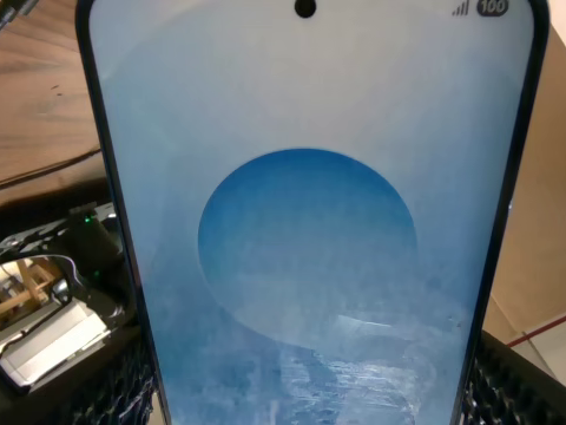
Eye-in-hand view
1. I want the one farther from the camera, the spot at <71, 287> or the spot at <324, 150>.
(A) the spot at <71, 287>
(B) the spot at <324, 150>
(A)
2. How far is the spot at <507, 341> from where the picture was taken?
(A) 880 millimeters
(B) 492 millimeters
(C) 1574 millimeters
(D) 2818 millimeters
(A)
3. Report the depth value at the spot at <59, 340>.
(A) 155 millimeters
(B) 228 millimeters
(C) 336 millimeters
(D) 494 millimeters
(D)
4. How far back from the lens is the spot at <164, 318>?
(A) 187 millimeters
(B) 89 millimeters
(C) 392 millimeters
(B)
